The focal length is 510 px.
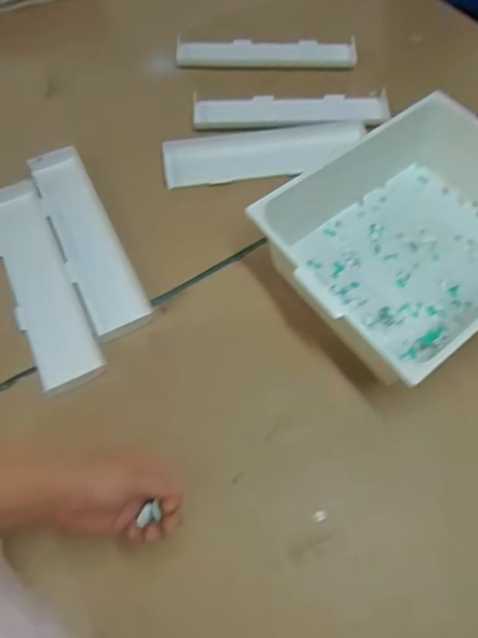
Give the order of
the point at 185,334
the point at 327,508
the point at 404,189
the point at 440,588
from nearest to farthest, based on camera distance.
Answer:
1. the point at 440,588
2. the point at 327,508
3. the point at 185,334
4. the point at 404,189

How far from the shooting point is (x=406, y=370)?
530 millimetres

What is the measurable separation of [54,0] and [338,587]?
3.741ft

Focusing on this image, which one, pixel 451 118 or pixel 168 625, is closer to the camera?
pixel 168 625

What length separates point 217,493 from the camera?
58.6 centimetres

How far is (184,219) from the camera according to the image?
2.666 ft

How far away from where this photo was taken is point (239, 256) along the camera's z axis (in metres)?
0.720

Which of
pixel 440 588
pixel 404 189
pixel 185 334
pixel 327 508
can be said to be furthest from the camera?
pixel 404 189

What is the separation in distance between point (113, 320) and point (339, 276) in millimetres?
322

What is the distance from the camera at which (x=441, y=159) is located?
76.2cm

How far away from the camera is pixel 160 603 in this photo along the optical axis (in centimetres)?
54.2

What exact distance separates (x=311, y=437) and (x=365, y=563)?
138 millimetres

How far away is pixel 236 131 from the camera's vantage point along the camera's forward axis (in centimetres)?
80.8

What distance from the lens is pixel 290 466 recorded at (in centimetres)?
59.9

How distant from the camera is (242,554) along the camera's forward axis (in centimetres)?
56.3

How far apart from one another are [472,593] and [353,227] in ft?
1.523

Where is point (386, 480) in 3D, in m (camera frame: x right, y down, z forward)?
(0.166, 0.175, 0.578)

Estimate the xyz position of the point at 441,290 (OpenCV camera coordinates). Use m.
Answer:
(0.282, -0.042, 0.683)

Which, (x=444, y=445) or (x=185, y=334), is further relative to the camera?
(x=185, y=334)

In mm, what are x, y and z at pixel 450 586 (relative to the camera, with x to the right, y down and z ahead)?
(211, 260, 522)

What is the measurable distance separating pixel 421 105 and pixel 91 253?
0.515 meters

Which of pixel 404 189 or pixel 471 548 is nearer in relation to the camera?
pixel 471 548

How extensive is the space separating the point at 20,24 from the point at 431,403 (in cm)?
103.7
